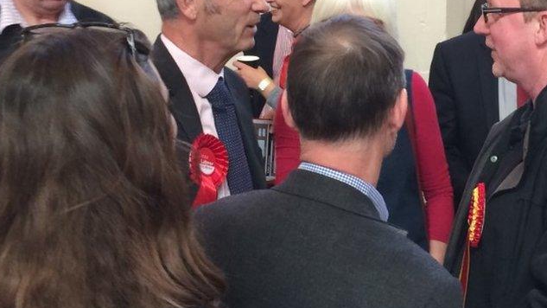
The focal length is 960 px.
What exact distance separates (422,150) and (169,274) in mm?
1617

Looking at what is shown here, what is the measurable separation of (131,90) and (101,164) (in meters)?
0.11

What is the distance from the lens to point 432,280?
134cm

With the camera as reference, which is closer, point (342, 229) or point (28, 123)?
point (28, 123)

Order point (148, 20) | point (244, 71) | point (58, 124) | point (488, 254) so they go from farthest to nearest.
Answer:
point (148, 20), point (244, 71), point (488, 254), point (58, 124)

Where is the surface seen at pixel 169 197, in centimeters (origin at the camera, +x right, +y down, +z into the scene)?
(-14, 6, 125)

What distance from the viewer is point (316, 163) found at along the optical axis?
4.93 ft

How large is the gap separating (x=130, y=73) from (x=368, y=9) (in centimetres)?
155

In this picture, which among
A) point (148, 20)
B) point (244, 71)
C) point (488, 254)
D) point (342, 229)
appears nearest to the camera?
point (342, 229)

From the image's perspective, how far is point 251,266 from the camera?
145 centimetres

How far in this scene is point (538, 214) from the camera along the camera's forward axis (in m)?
1.89

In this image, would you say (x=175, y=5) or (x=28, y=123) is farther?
(x=175, y=5)

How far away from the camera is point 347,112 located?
1.48 meters

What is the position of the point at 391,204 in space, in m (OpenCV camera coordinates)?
(0.33, 0.14, 2.65)

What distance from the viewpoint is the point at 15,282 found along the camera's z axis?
3.87 ft

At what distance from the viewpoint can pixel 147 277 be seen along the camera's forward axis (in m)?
1.20

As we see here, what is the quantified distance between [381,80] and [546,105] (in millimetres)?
586

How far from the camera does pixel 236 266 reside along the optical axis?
146cm

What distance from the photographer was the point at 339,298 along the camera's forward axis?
4.49 ft

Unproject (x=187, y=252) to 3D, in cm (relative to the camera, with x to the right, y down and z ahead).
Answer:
(-11, 13, 126)

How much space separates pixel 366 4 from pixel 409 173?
0.49 m

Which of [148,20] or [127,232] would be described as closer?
[127,232]

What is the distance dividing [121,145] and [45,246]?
0.16 m
